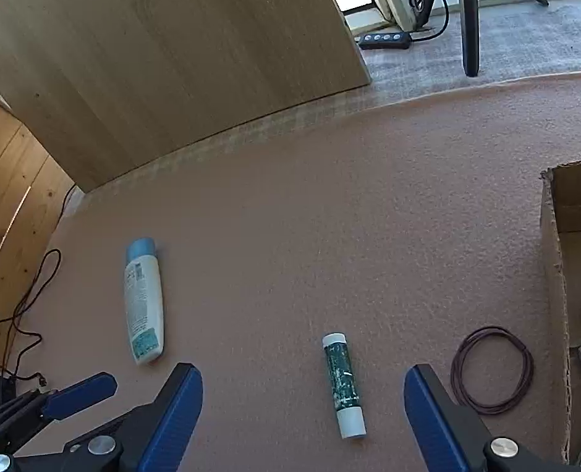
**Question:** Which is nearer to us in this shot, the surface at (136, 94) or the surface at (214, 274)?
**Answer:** The surface at (214, 274)

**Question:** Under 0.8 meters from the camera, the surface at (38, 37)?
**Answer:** Yep

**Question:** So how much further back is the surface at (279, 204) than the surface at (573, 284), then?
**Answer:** About 0.172 meters

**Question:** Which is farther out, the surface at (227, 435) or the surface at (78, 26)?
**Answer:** The surface at (78, 26)

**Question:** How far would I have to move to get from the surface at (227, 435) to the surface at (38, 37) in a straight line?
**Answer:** About 0.565 meters

